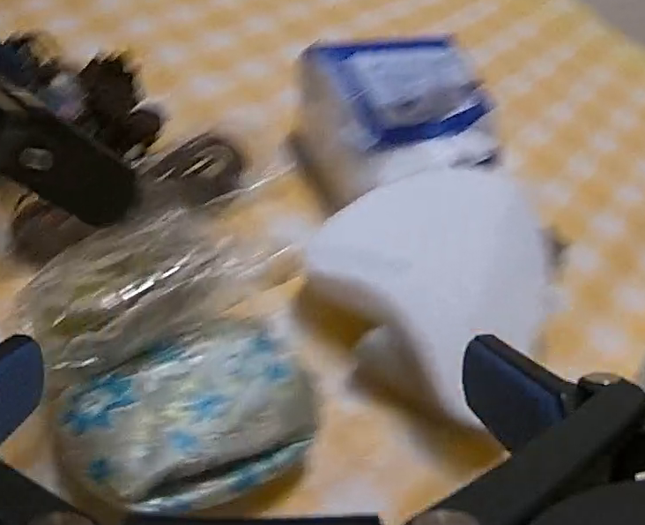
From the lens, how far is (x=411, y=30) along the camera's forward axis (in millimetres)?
487

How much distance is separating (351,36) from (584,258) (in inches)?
9.28

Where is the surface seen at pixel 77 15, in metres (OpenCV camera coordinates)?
(-0.174, -0.174, 0.421)

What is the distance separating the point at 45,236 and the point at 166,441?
0.453ft

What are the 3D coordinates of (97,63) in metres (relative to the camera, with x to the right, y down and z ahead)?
(-0.119, -0.104, 0.321)

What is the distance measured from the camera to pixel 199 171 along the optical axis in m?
0.323

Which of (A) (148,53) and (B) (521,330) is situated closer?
(B) (521,330)

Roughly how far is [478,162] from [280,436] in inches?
8.47

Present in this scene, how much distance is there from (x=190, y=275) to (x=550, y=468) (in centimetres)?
17.9

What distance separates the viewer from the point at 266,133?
14.92 inches

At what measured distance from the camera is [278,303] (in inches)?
12.11

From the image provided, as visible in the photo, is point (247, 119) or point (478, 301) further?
point (247, 119)

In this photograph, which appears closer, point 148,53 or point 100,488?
point 100,488

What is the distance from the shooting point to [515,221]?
0.321m

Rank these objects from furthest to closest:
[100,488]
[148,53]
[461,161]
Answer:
[148,53] > [461,161] > [100,488]

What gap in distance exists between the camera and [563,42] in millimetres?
514

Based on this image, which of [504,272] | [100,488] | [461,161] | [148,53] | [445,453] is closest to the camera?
[100,488]

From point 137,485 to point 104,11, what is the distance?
0.357 metres

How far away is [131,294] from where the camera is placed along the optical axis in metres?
0.229

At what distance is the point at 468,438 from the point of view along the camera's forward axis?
0.274 metres

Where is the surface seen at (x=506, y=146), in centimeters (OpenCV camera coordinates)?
(12.3, -7.4, 41.9)

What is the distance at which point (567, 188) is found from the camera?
1.310ft

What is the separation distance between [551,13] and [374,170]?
0.333 metres
